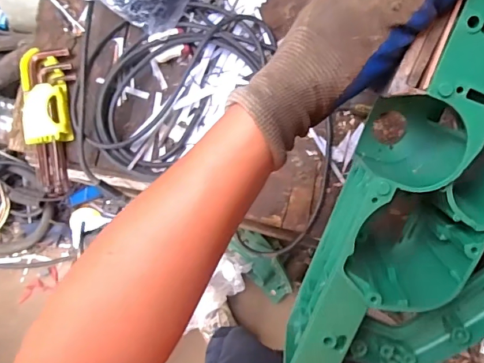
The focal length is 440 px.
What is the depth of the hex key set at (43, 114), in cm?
53.1
